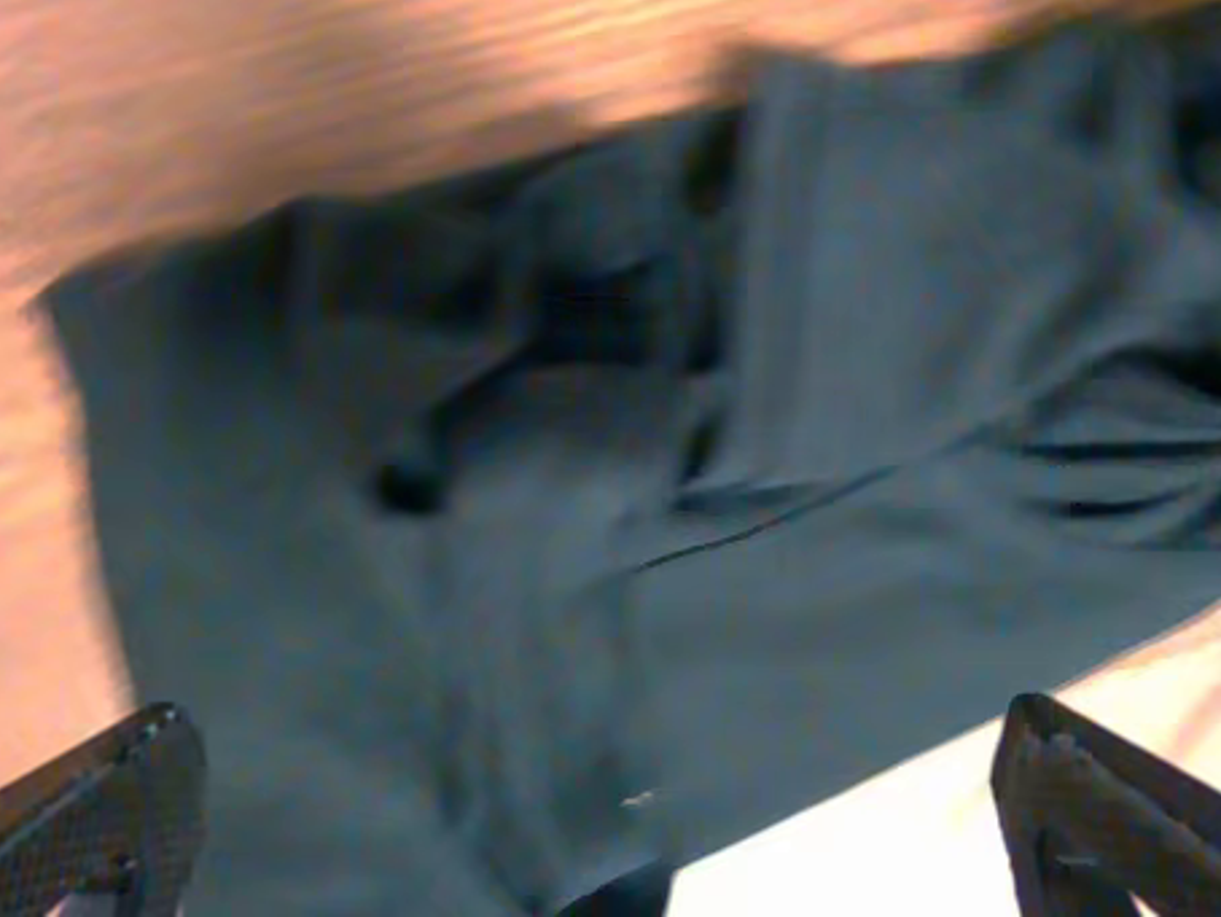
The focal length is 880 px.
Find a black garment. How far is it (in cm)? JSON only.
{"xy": [673, 450], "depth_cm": 22.7}
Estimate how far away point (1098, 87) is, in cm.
24.8
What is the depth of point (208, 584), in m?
0.22
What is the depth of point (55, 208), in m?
0.25
